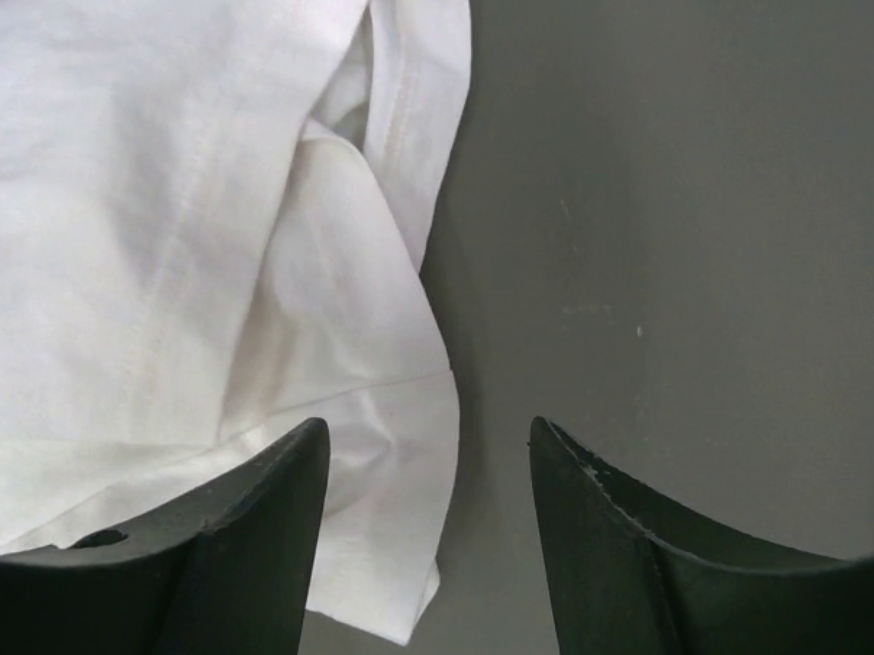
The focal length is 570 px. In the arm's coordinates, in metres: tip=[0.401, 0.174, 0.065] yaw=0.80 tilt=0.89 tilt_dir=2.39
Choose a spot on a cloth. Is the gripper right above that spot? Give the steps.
Cloth: at (213, 173)
Where the gripper would land: (433, 416)
Gap right in the picture ≈ -0.063 m
Gap up in the picture ≈ 0.072 m
Picture right, in the arm's axes = (cos(yaw), sin(yaw)) = (cos(0.80), sin(0.80)) = (0.697, 0.717)
Picture up, in the arm's axes = (-sin(yaw), cos(yaw)) = (-0.717, 0.697)
Move = gap right × picture right + gap up × picture up = -0.063 × (0.697, 0.717) + 0.072 × (-0.717, 0.697) = (-0.096, 0.005) m
New position = tip + move = (0.401, 0.174) + (-0.096, 0.005) = (0.305, 0.179) m
Length of the move = √((-0.096)² + 0.005²) = 0.096 m
Lined up (within 0.02 m)? 0.096 ≥ 0.02, so no
